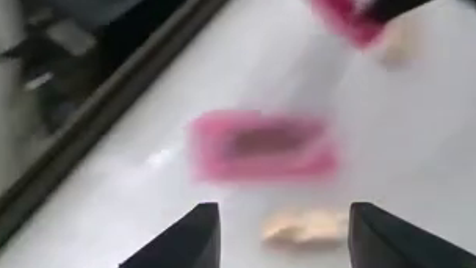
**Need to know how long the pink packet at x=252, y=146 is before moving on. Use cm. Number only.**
11.4

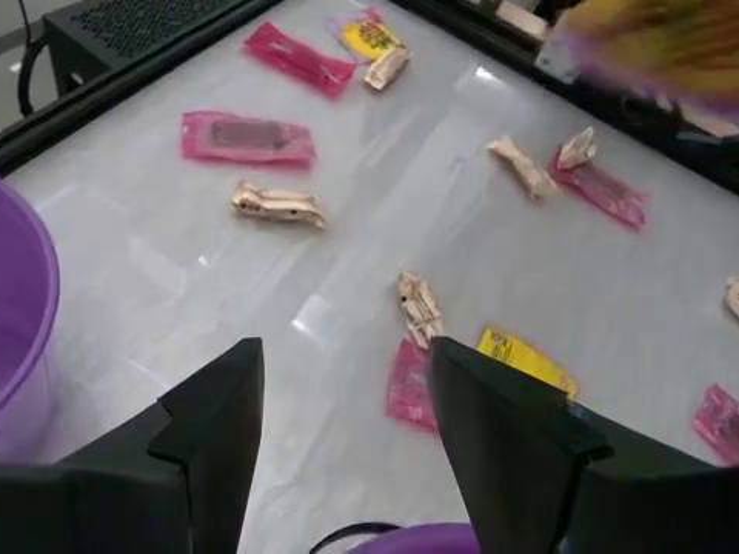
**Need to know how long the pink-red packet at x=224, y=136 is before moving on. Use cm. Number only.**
11.1

